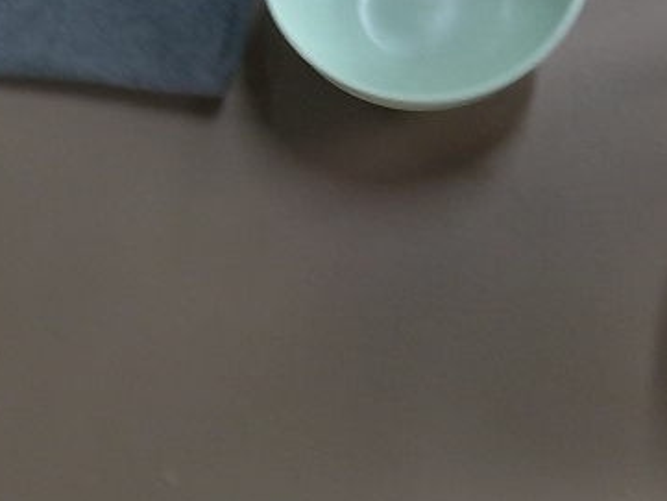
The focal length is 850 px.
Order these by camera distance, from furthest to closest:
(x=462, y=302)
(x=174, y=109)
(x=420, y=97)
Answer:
(x=174, y=109) > (x=462, y=302) > (x=420, y=97)

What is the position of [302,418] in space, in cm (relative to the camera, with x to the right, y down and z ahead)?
(-1.4, 7.3, 37.4)

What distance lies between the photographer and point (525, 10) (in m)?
0.385

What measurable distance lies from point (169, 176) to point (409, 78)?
12.0 cm

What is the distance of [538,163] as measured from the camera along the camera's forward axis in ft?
1.264

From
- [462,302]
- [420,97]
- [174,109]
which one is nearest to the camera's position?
[420,97]

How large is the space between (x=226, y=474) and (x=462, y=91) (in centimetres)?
19.2

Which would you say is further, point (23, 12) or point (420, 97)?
point (23, 12)

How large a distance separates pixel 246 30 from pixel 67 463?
21.1 cm

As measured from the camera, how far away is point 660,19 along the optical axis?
1.279 feet

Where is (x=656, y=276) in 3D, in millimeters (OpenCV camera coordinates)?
(142, 11, 373)

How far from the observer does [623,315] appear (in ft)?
1.217

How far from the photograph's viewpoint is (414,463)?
36.6 centimetres

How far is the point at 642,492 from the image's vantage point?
1.170 feet

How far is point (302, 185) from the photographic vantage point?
393 mm

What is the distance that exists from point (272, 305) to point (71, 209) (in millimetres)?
105

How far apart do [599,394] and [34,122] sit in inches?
11.33

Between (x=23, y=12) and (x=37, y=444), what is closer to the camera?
(x=37, y=444)

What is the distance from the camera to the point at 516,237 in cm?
38.1

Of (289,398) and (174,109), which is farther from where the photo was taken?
(174,109)

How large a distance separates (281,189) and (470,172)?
87 mm

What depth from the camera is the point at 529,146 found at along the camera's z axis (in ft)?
1.269

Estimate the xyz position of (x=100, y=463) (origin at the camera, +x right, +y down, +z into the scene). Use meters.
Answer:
(-0.101, 0.092, 0.377)
